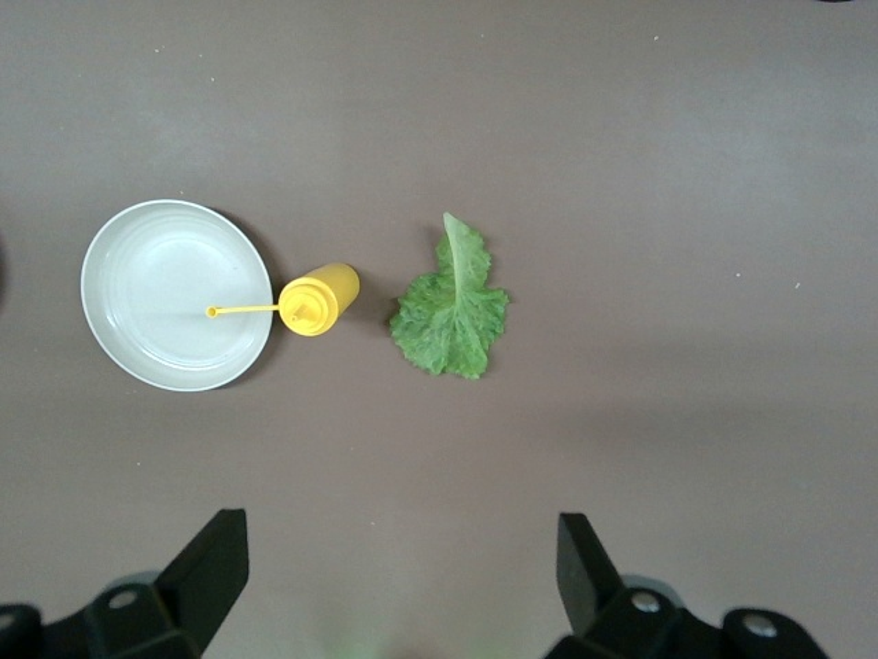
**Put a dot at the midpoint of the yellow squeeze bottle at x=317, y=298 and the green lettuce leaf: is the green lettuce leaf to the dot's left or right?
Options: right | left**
right

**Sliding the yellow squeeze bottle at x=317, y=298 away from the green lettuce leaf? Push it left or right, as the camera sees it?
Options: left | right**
left

